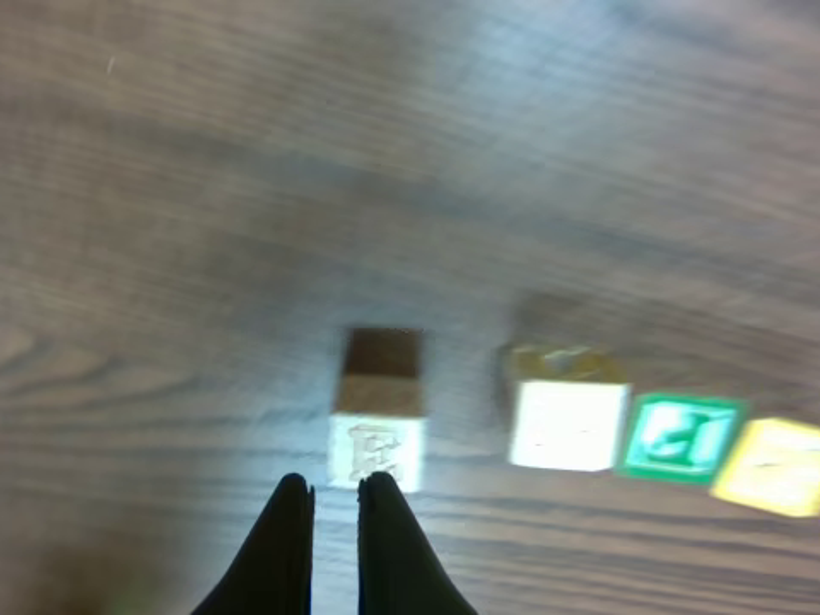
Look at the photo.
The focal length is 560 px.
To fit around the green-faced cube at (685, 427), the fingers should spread 3.0cm.
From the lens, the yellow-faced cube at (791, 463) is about 16.7cm away.
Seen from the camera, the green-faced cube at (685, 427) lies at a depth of 16.6cm.
